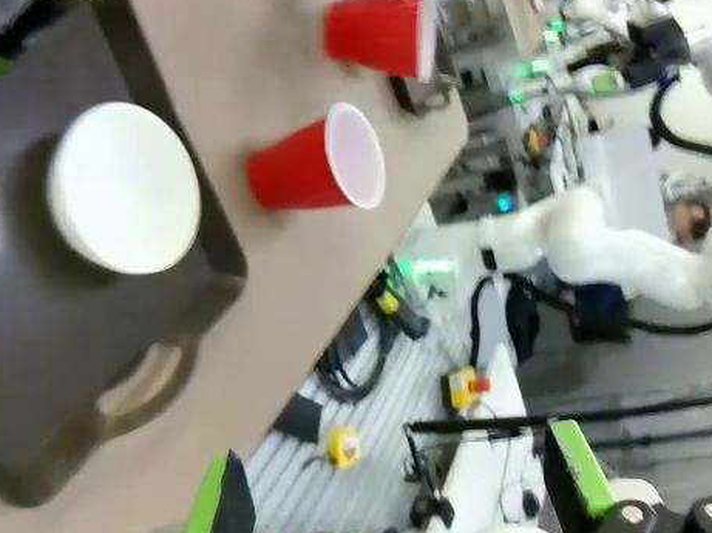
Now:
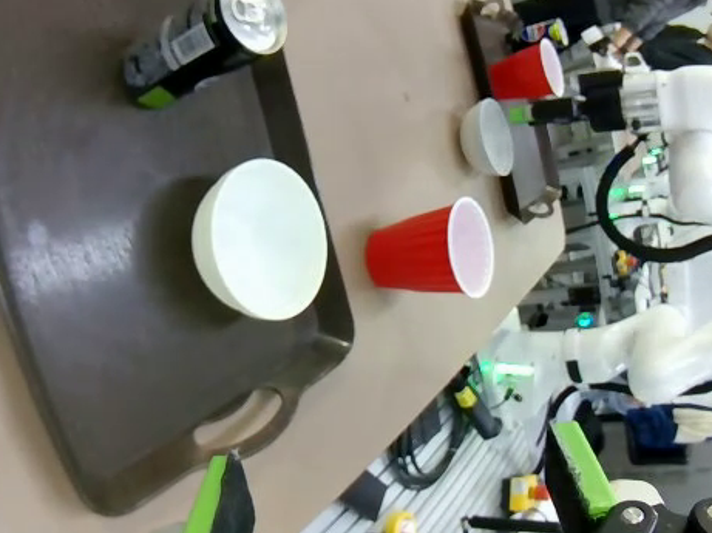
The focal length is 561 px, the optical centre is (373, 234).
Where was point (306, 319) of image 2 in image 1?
[194, 260]
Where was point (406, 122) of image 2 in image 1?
[277, 34]
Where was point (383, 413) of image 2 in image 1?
[295, 339]
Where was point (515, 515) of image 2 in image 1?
[458, 412]
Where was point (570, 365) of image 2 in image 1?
[486, 254]
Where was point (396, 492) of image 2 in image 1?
[332, 409]
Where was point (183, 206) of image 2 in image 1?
[40, 170]
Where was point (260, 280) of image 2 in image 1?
[128, 233]
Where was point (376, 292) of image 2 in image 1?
[267, 217]
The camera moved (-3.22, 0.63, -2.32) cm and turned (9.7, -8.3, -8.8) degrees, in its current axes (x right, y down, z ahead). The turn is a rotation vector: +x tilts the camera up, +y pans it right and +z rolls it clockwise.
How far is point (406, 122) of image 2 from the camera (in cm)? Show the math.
Match in image 1: (277, 34)
Lens distortion: too large to triangulate
Depth: about 67.9 cm
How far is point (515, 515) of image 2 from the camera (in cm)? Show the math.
Match in image 1: (458, 412)
Lens distortion: too large to triangulate
Depth: about 110.0 cm
